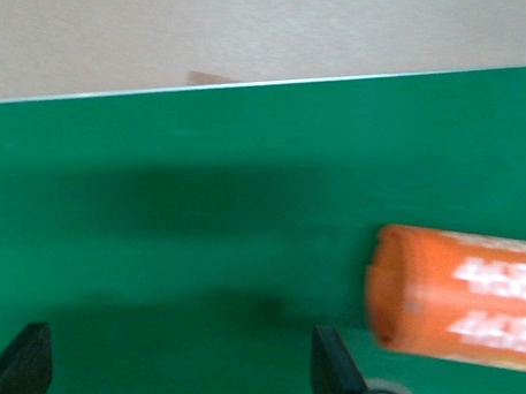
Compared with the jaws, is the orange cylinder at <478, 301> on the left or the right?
I'd say right.

